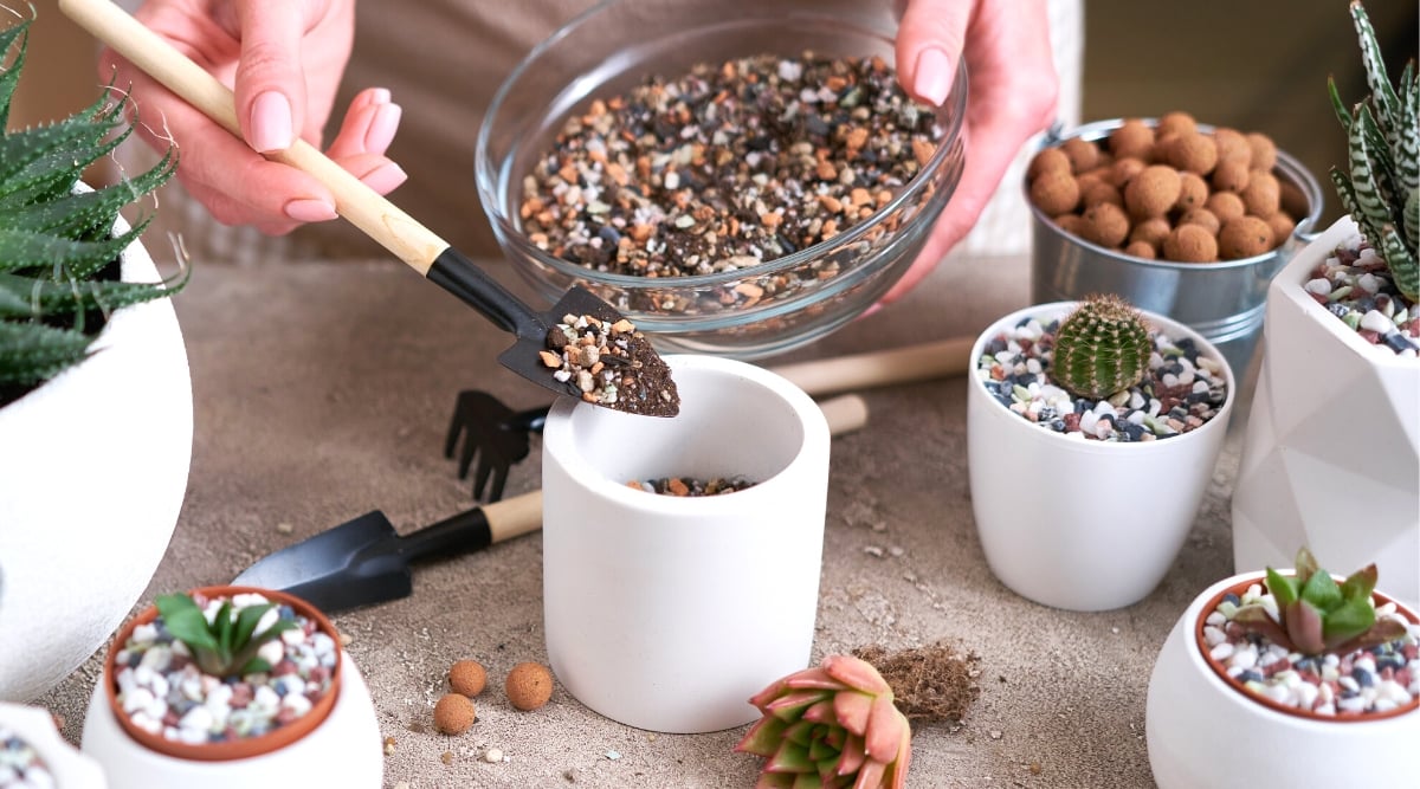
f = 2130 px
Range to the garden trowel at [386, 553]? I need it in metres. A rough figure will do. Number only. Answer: 0.67
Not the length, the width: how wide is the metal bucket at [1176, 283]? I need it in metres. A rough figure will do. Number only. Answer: 0.08
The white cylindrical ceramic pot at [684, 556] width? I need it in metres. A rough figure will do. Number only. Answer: 0.08
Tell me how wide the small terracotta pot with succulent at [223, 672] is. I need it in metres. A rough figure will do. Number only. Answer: 0.06
